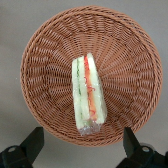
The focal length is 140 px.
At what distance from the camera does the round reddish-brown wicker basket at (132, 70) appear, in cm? around 29.9 cm
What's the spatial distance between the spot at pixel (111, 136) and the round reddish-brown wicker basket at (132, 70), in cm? around 15.7 cm
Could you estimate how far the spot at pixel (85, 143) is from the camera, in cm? around 30.7 cm
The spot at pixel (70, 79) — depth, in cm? around 32.1 cm
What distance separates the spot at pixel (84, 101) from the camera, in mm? around 233 mm
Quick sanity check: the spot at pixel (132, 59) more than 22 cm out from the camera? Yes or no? yes
